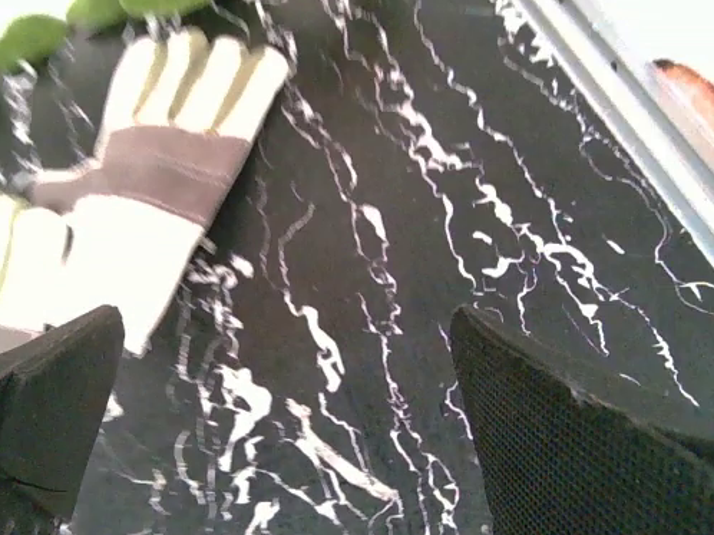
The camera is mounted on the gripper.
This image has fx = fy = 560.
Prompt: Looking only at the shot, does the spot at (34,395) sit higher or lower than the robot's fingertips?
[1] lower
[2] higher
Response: [1] lower

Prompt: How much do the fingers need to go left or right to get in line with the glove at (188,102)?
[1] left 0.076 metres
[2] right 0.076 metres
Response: [1] left 0.076 metres

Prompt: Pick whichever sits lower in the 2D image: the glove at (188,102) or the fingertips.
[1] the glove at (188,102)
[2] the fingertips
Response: [2] the fingertips

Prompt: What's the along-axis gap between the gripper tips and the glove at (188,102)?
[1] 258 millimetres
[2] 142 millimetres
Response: [1] 258 millimetres

